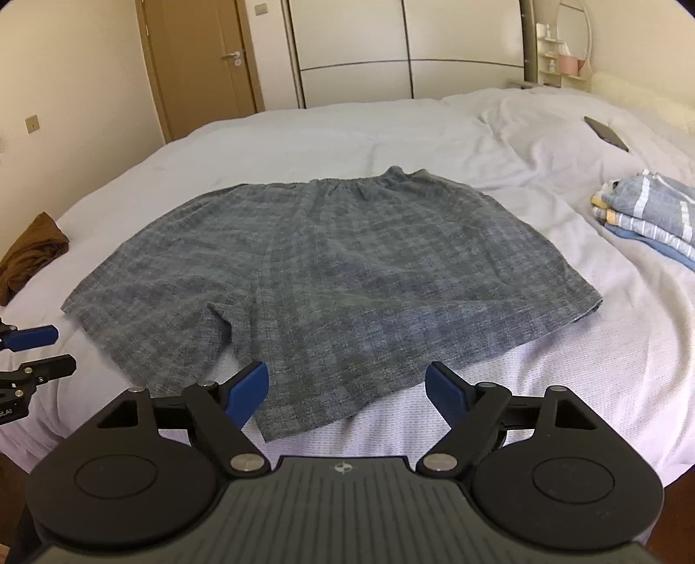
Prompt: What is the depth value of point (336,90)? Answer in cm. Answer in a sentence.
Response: From the lens, point (336,90) is about 228.8 cm away.

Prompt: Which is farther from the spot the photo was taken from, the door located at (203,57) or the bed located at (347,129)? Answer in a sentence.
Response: Of the door located at (203,57) and the bed located at (347,129), the more distant from the viewpoint is the door.

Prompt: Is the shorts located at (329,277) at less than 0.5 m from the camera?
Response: Yes

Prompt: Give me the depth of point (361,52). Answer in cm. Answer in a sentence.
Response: Seen from the camera, point (361,52) lies at a depth of 204.6 cm.

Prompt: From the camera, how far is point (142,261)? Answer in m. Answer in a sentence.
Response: The distance between the lens and point (142,261) is 0.334 m.

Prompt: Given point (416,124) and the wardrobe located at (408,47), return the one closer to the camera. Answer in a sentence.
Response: Of the two, point (416,124) and the wardrobe located at (408,47), the one nearest the camera is point (416,124).

